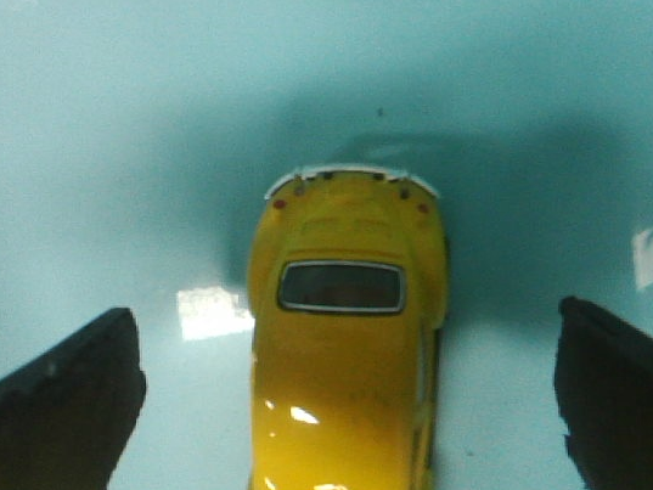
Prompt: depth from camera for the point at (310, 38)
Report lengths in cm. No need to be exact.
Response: 14 centimetres

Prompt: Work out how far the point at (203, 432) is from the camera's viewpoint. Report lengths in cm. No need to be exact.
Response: 17 centimetres

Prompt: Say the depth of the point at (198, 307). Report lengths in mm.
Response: 158 millimetres

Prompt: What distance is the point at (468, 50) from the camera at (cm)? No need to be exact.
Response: 13 centimetres

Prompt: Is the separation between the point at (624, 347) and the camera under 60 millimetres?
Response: no

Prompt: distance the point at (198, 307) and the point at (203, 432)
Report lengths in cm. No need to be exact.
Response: 4 centimetres

